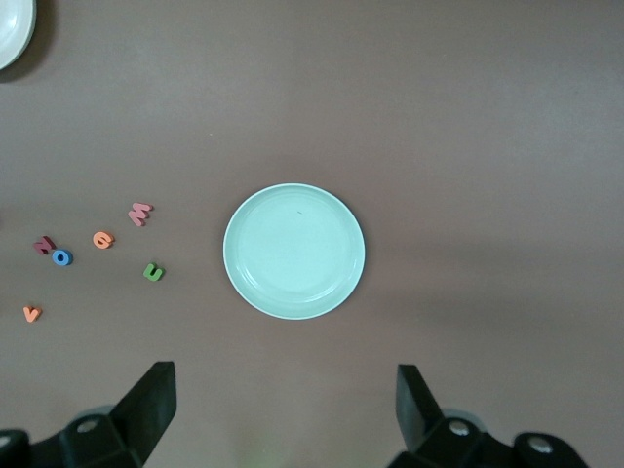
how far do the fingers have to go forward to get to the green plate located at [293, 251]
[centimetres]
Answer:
About 38.8cm
